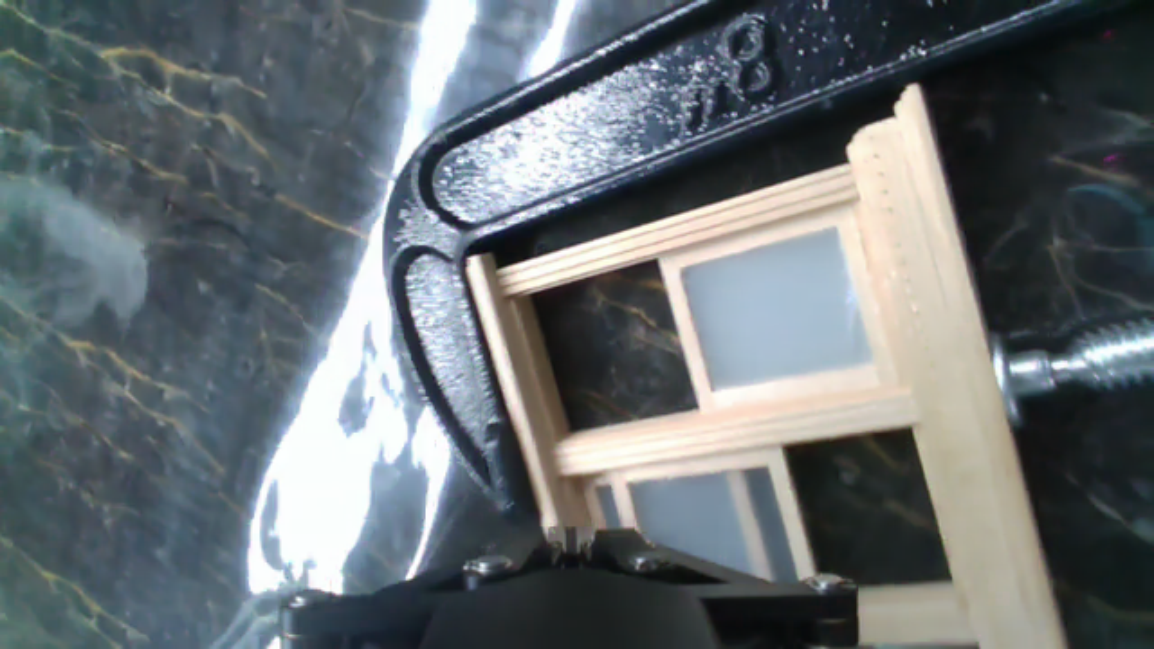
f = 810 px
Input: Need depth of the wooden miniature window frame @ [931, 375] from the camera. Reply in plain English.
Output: It's about 21.8 cm away.
